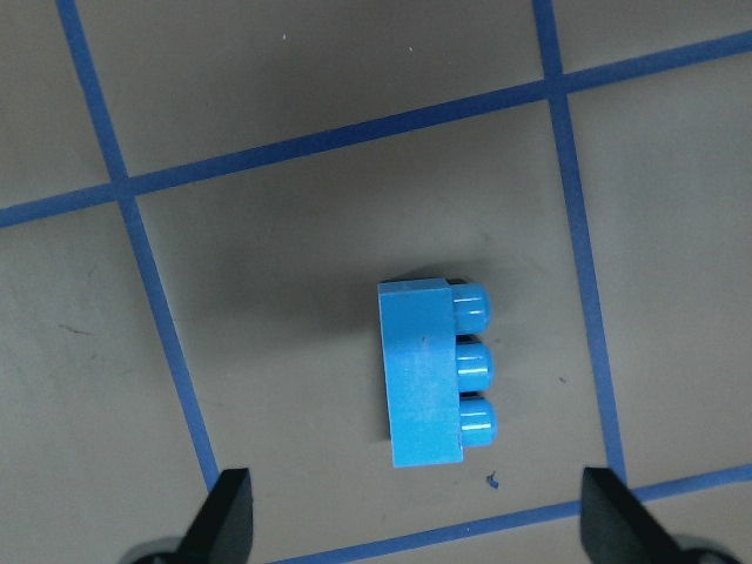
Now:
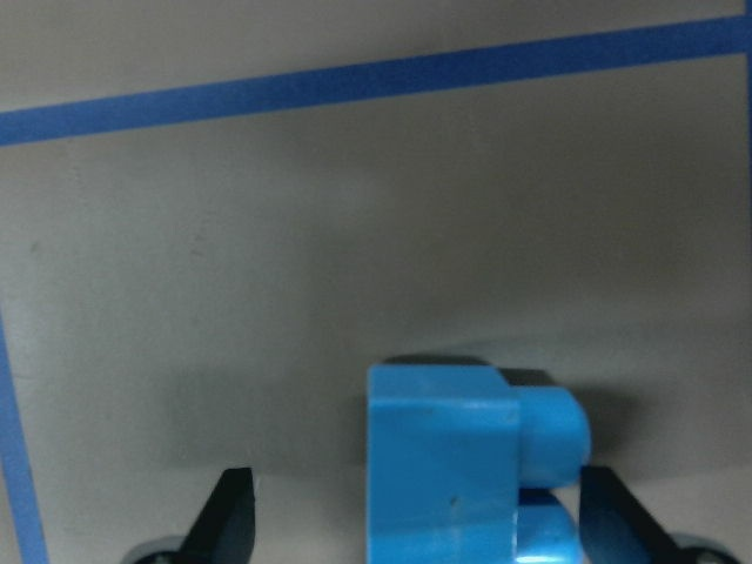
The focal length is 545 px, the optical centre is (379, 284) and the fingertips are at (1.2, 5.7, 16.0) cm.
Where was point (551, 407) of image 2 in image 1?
[469, 290]
